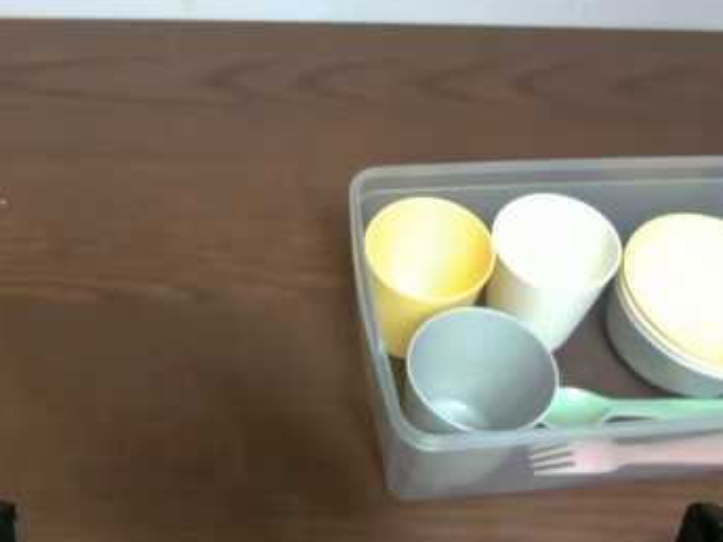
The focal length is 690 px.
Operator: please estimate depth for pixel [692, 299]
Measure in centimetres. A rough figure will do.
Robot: ~46 centimetres
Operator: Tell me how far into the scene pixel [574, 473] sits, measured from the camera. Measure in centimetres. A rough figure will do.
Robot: ~37 centimetres
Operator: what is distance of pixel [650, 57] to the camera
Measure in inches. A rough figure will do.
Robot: ~28 inches
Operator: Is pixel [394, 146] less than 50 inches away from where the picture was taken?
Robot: yes
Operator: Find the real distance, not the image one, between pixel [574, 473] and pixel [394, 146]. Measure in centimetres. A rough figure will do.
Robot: ~31 centimetres
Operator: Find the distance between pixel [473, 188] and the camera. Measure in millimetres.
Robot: ~434 millimetres
